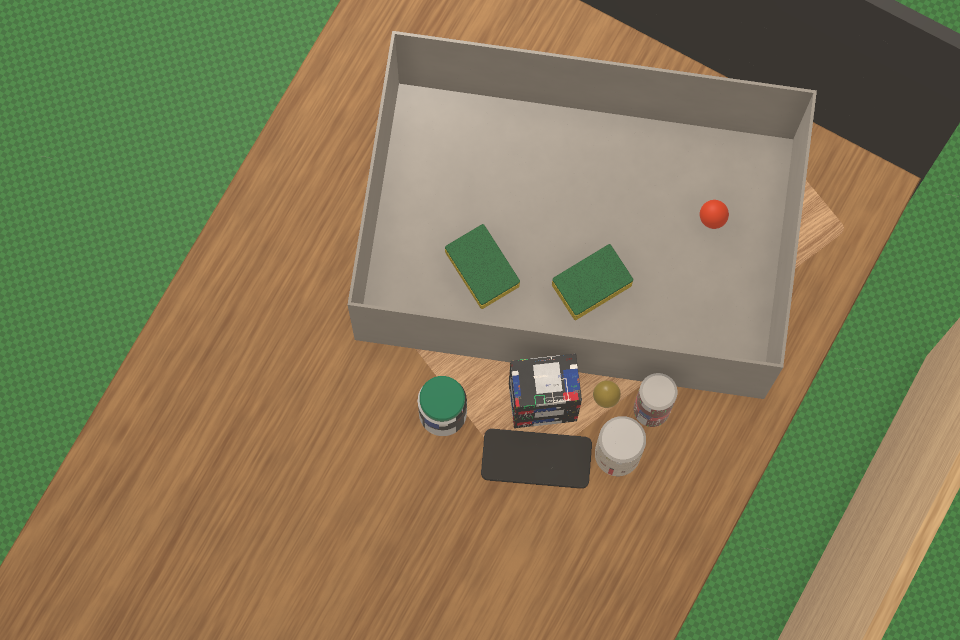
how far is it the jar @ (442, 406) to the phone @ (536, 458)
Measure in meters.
That's roughly 0.18m.
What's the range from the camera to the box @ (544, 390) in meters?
3.38m, roughly.
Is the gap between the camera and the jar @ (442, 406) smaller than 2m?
No
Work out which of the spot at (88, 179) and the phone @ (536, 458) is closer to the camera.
The phone @ (536, 458).
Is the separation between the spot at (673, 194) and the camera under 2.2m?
No
